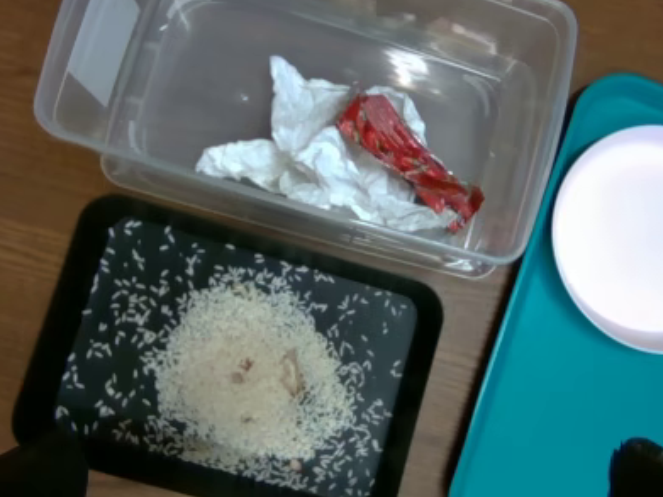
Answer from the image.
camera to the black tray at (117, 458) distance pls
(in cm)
It's about 40.7 cm away.
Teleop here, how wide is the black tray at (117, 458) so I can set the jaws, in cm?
Around 19.9 cm across.
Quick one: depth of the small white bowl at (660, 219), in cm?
The small white bowl at (660, 219) sits about 46.5 cm away.
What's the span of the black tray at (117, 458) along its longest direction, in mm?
I make the black tray at (117, 458) about 287 mm.
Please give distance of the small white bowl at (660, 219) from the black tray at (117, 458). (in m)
About 0.476 m apart.
